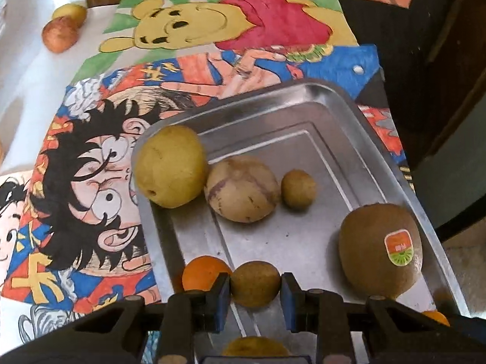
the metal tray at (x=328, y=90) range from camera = 0.242 m.
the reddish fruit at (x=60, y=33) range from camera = 0.282 m.
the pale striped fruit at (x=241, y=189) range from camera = 0.178 m.
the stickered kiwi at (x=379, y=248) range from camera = 0.151 m.
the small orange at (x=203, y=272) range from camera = 0.169 m.
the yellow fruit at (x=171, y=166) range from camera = 0.177 m.
